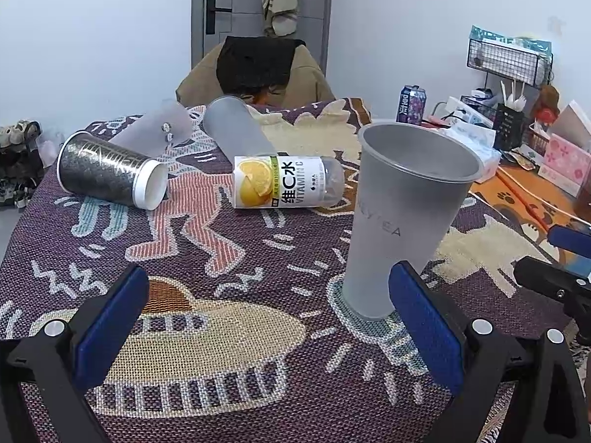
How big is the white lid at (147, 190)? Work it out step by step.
Real size ≈ 5.9 cm
Edges: (141, 208), (159, 161)
Size in pixels = √((159 − 141)² + (208 − 161)²) = 50 px
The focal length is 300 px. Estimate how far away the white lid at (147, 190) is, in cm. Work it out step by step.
Depth = focal length × real size ÷ size in pixels = 300 × 5.9 ÷ 50 = 35.4 cm
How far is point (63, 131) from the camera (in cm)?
156.8
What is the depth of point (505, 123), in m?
0.616
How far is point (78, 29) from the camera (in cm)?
132.5
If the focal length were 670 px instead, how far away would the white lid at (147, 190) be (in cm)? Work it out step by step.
Depth = focal length × real size ÷ size in pixels = 670 × 5.9 ÷ 50 = 79.1 cm
